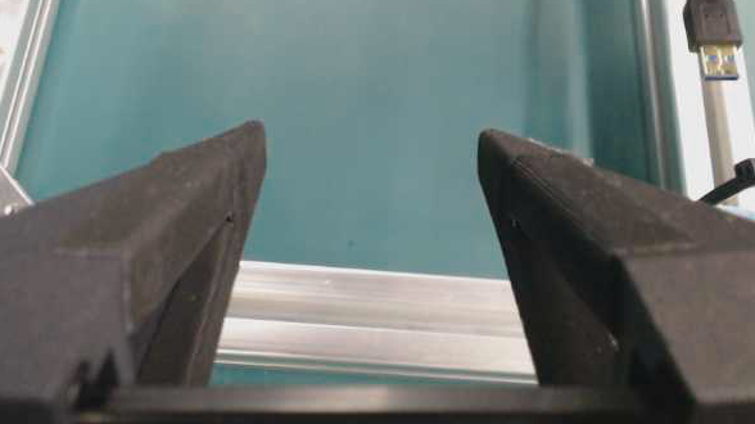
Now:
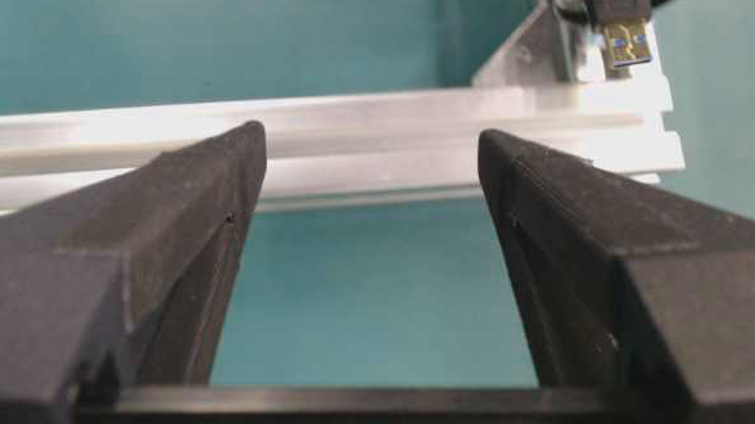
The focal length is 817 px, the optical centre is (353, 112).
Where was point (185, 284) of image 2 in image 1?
on the gripper
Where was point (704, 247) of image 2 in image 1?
on the gripper
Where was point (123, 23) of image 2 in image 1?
[281, 179]
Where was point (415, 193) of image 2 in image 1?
hidden
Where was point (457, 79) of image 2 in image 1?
hidden
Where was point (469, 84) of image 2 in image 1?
hidden
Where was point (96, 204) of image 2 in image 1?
on the gripper
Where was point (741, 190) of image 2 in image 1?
out of view
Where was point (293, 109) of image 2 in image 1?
[438, 286]
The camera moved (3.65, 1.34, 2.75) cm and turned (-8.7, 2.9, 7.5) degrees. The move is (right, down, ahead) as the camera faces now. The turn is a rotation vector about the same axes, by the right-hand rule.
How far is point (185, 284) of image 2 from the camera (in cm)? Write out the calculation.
Same point in image 1: it moves with the camera, so can't triangulate
Estimated depth: about 13.0 cm
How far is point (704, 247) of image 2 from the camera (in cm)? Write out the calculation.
Same point in image 1: it moves with the camera, so can't triangulate
Estimated depth: about 9.6 cm
